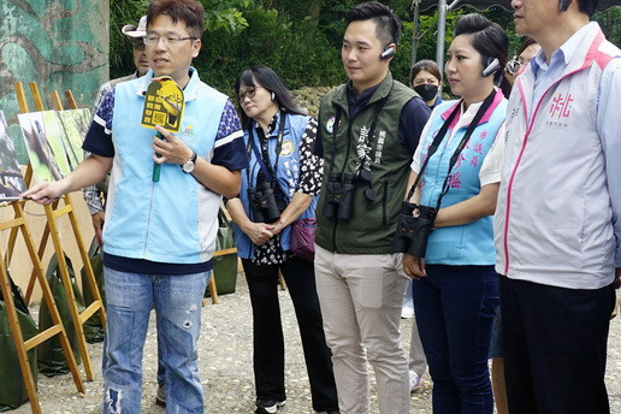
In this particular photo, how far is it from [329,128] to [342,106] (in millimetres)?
117

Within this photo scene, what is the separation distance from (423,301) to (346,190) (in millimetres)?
606

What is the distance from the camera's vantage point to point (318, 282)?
4.34m

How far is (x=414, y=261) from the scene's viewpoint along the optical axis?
12.3ft

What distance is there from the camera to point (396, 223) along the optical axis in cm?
401

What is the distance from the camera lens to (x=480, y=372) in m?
3.82

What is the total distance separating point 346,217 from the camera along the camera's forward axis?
13.6 feet

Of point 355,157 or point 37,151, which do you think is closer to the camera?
point 355,157

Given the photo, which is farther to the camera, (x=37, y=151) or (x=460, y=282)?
(x=37, y=151)

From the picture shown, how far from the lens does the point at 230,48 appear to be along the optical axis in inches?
626

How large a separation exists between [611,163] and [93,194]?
149 inches

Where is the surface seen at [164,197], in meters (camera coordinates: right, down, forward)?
(-0.63, -0.04, 3.97)

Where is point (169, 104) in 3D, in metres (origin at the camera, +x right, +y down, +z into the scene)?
(-0.60, -0.43, 3.93)

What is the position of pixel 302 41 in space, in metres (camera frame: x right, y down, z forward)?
(-0.17, -2.89, 16.61)

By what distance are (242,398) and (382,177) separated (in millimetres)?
1984

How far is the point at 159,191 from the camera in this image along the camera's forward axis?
3.97m

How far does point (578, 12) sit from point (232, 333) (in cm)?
447

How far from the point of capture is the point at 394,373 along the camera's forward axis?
13.8ft

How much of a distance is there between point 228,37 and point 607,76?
12.8m

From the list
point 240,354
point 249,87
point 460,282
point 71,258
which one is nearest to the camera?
point 460,282

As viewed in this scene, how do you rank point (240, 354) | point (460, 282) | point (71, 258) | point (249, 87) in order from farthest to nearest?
point (71, 258)
point (240, 354)
point (249, 87)
point (460, 282)

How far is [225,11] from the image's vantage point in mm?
10708

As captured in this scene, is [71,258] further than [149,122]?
Yes
